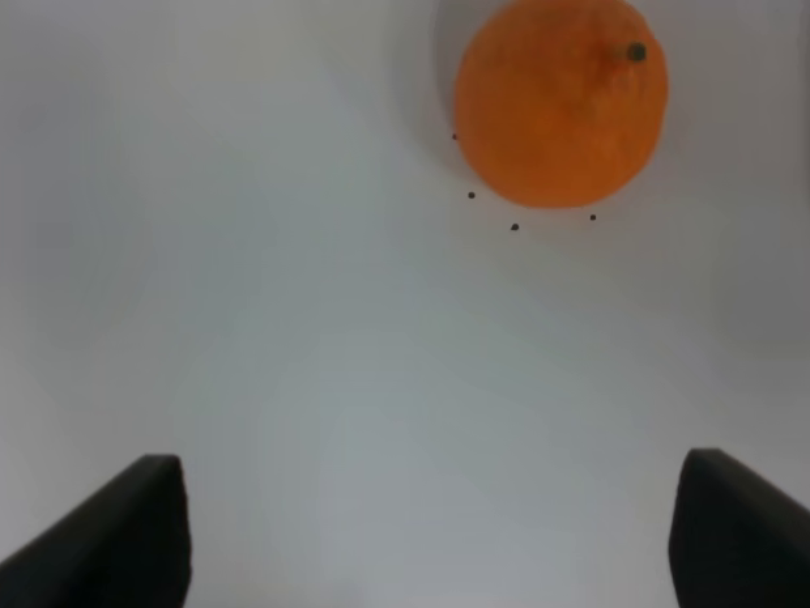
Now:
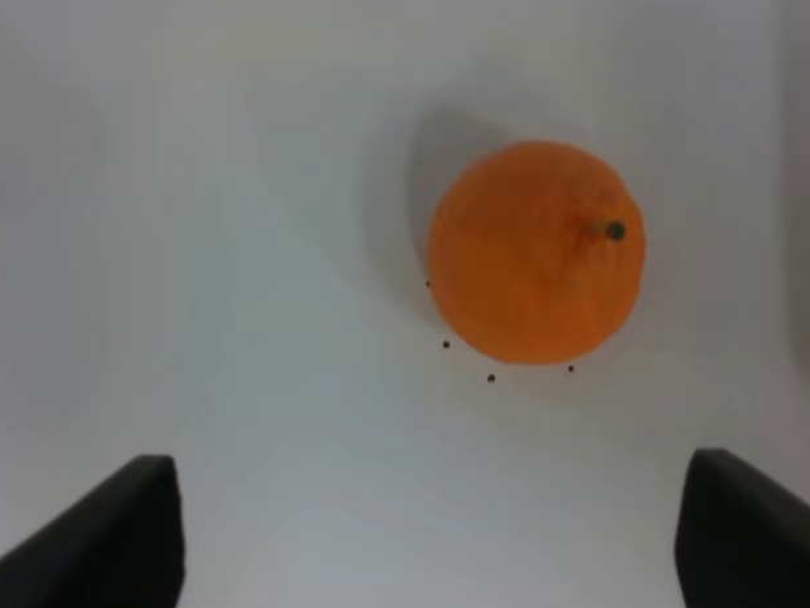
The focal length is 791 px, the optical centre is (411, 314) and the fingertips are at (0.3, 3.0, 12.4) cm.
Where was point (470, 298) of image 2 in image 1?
[496, 138]
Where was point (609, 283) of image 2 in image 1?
[630, 114]
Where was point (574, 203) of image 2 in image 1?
[597, 30]
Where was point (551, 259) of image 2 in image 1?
[574, 91]
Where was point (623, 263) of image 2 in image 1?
[646, 93]
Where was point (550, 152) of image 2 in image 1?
out of view
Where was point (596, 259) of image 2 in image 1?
[618, 88]
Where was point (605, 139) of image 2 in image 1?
out of view
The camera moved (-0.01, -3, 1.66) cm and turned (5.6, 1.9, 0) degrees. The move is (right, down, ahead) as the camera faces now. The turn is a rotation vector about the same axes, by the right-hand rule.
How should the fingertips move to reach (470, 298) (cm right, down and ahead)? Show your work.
Same point in image 1: (496, 138)
Lens distortion: small
Corrected for the turn = (496, 138) rotated by (-5.6, -1.9, 0) degrees = (468, 218)
Shift in y = 218 - 298 = -80 px
Pixels from centre = 218 - 314 = -96 px
Depth = (focal length · move down - pixels from centre · move ahead) / shift = (791 · (-3) - (-96) · 1.66) / (-80) = (-2373 - (-159.36)) / (-80) = -2213.64 / (-80) = 27.7 cm
Right of the camera = (x - centre x) · depth / focal length = (470 - 411) · 27.7 / 791 = 2.1 cm
Down from the camera = (y - centre y) · depth / focal length = (298 - 314) · 27.7 / 791 = -0.6 cm
From the fingertips = (right, down, depth) - fingertips = (2.1, -0.6, 27.7) - (0.3, 3.0, 12.4) = (1.8, -3.6, 15.3) cm
Would the fingertips close on that exact spot? no
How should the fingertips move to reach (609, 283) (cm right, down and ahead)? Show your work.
Same point in image 1: (630, 114)
Lens distortion: small
Corrected for the turn = (630, 114) rotated by (-5.6, -1.9, 0) degrees = (598, 196)
Shift in y = 196 - 283 = -87 px
Pixels from centre = 196 - 314 = -118 px
Depth = (focal length · move down - pixels from centre · move ahead) / shift = (791 · (-3) - (-118) · 1.66) / (-87) = (-2373 - (-195.88)) / (-87) = -2177.12 / (-87) = 25.0 cm
Right of the camera = (x - centre x) · depth / focal length = (609 - 411) · 25.0 / 791 = 6.3 cm
Down from the camera = (y - centre y) · depth / focal length = (283 - 314) · 25.0 / 791 = -1.0 cm
From the fingertips = (right, down, depth) - fingertips = (6.3, -1.0, 25.0) - (0.3, 3.0, 12.4) = (6.0, -4.0, 12.6) cm
Would the fingertips close on that exact spot? no
